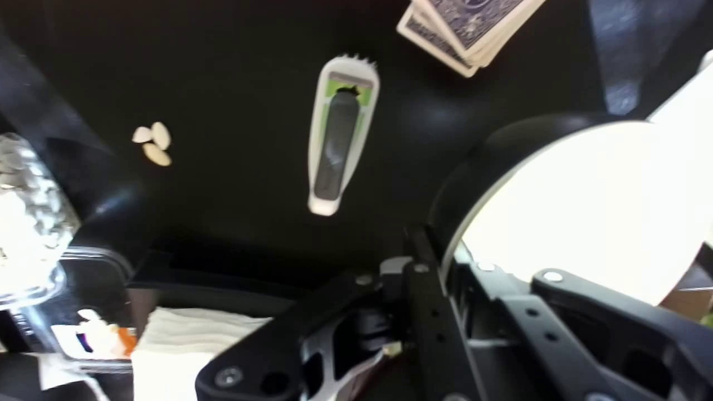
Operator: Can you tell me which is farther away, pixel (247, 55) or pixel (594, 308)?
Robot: pixel (247, 55)
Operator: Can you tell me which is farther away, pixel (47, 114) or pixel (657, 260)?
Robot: pixel (47, 114)
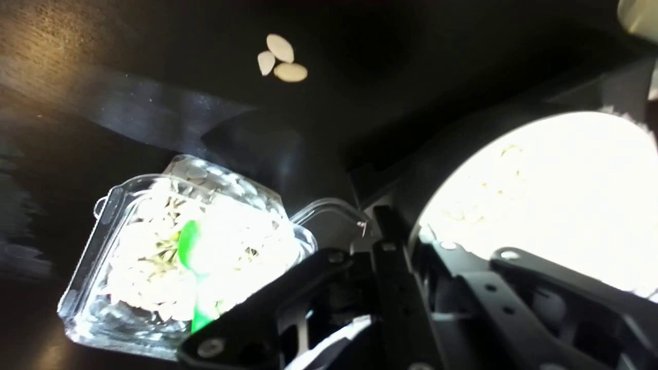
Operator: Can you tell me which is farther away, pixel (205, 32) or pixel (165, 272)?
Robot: pixel (165, 272)
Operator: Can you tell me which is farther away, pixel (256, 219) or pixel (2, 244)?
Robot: pixel (2, 244)
